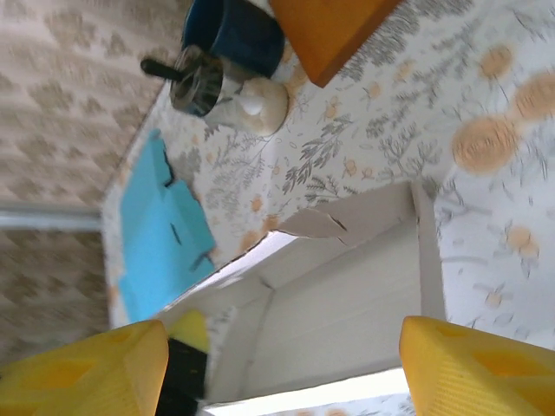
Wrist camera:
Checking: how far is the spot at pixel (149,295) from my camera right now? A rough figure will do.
22 inches from the camera.
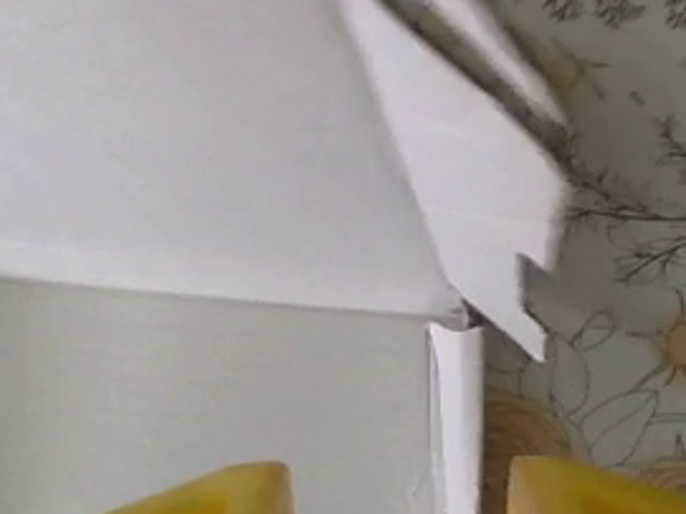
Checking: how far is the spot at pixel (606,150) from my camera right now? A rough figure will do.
9 inches from the camera.
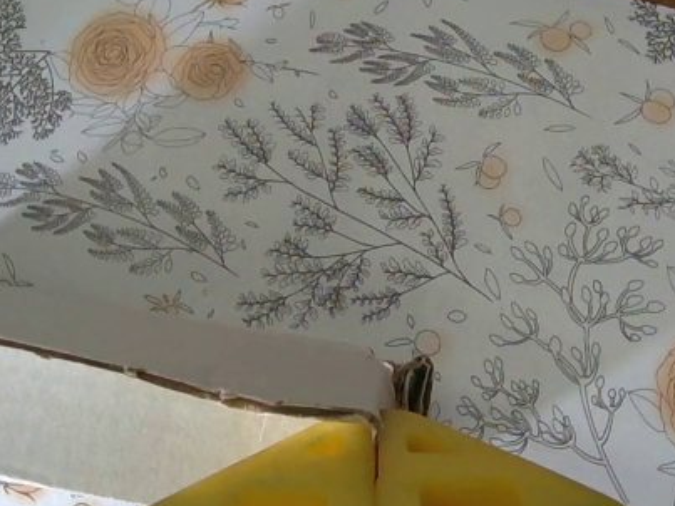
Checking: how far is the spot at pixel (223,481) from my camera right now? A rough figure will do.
3 inches from the camera.
